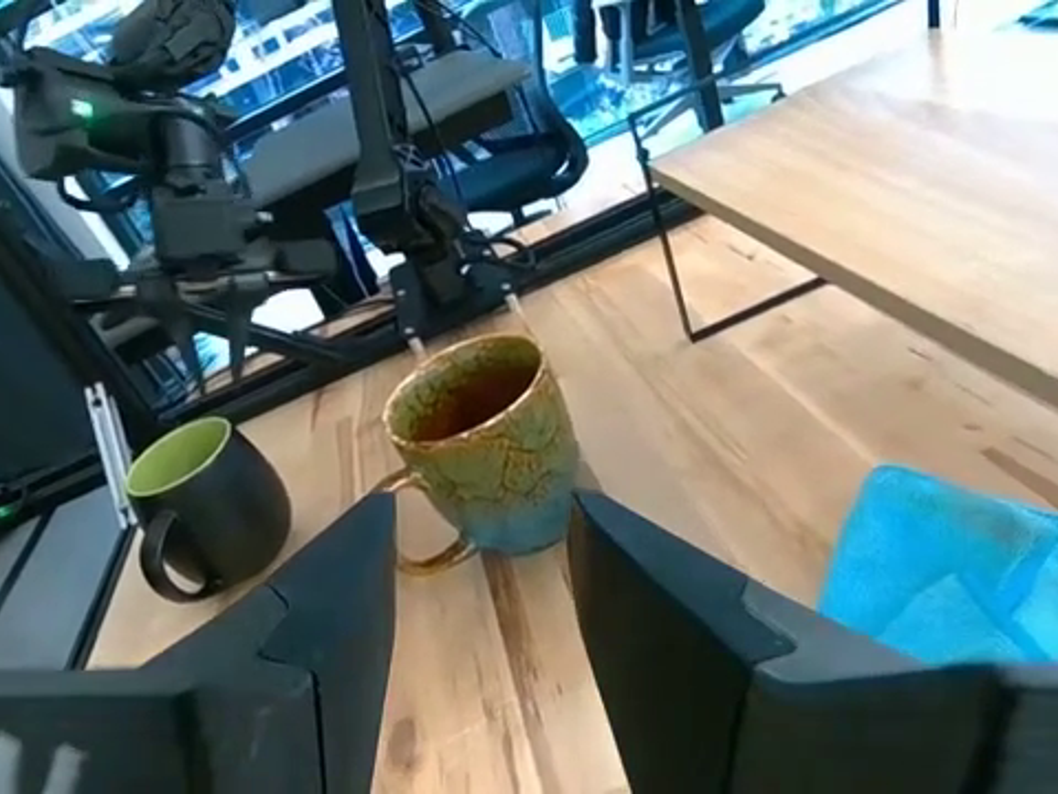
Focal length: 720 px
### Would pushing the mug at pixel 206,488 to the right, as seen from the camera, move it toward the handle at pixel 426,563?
yes

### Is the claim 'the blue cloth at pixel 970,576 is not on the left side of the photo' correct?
yes

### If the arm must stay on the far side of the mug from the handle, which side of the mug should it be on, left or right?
left

